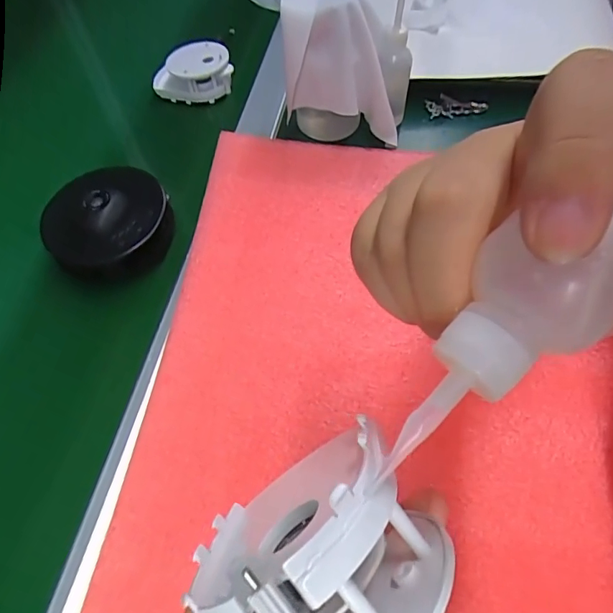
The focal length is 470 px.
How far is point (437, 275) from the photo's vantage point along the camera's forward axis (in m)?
0.114

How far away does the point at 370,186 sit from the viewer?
15.07 inches

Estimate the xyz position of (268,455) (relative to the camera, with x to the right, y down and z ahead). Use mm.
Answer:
(-22, 86, 270)

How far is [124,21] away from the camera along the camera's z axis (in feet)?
2.640

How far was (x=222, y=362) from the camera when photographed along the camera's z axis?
0.998ft

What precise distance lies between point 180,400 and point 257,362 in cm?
5.3

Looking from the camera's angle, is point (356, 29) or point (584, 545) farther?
point (356, 29)

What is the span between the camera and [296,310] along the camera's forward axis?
32.4 centimetres

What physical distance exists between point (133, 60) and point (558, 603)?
3.183 ft

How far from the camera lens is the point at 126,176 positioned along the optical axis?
36.5 centimetres

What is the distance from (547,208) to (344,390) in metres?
0.213

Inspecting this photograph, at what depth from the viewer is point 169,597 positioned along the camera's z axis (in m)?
0.231

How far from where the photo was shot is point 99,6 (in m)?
0.787

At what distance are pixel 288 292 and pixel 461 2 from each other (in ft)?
1.222

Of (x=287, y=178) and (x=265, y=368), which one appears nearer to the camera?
(x=265, y=368)

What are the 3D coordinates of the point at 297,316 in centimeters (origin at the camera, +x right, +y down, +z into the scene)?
(-0.6, 0.7, 32.1)

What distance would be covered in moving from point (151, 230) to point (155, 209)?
2.0 centimetres

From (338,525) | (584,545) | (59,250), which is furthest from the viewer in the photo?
(59,250)

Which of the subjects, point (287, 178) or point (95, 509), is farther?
point (287, 178)

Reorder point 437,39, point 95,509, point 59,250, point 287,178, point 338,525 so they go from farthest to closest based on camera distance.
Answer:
point 437,39 > point 287,178 > point 59,250 > point 95,509 > point 338,525

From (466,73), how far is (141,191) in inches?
16.56

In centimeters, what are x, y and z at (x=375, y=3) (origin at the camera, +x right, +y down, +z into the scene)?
(9.3, -40.6, 62.5)

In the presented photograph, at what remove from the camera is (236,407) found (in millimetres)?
288
